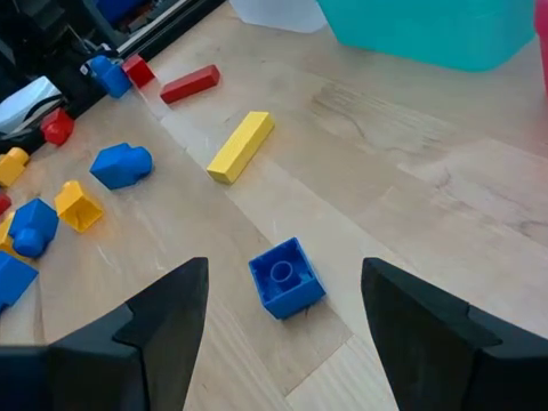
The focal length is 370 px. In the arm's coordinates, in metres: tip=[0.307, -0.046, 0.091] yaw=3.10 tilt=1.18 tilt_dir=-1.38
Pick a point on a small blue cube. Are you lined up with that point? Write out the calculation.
Small blue cube: at (284, 275)
Spot straight below the gripper: (381, 375)
Gap right in the picture ≈ -0.036 m
Gap up in the picture ≈ 0.056 m
Picture right, in the arm's axes = (cos(yaw), sin(yaw)) = (cos(3.10), sin(3.10)) = (-0.999, 0.042)
Picture up, in the arm's axes = (-sin(yaw), cos(yaw)) = (-0.042, -0.999)
Move = gap right × picture right + gap up × picture up = -0.036 × (-0.999, 0.042) + 0.056 × (-0.042, -0.999) = (0.034, -0.057) m
New position = tip + move = (0.307, -0.046) + (0.034, -0.057) = (0.341, -0.103) m
Distance to move = √(0.034² + (-0.057)²) = 0.066 m
Lined up (within 0.02 m)? 0.066 ≥ 0.02, so no
